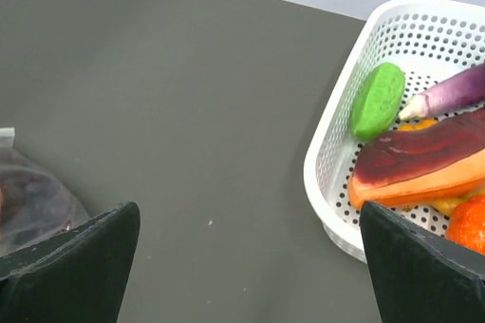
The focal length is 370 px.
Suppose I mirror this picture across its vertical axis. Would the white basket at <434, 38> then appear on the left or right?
left
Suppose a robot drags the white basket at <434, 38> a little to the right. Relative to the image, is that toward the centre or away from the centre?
away from the centre
